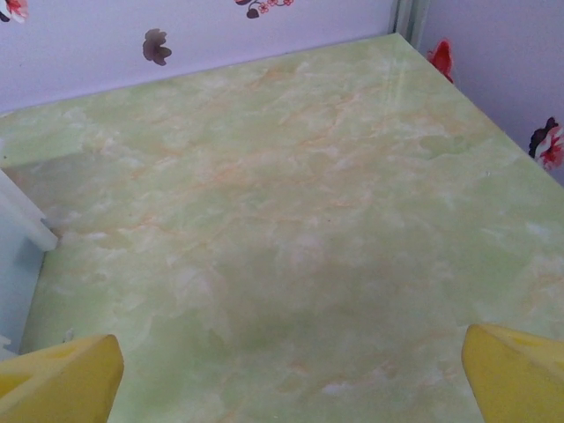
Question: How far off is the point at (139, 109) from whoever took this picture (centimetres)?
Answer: 36.4 cm.

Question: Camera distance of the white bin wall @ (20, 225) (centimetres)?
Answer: 22.4 cm or so.

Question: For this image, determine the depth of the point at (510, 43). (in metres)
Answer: Somewhere near 0.314 m.

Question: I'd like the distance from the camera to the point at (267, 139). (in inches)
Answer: Its depth is about 12.4 in.

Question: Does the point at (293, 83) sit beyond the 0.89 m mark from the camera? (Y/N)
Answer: N

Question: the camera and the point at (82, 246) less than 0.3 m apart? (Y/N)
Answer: Y

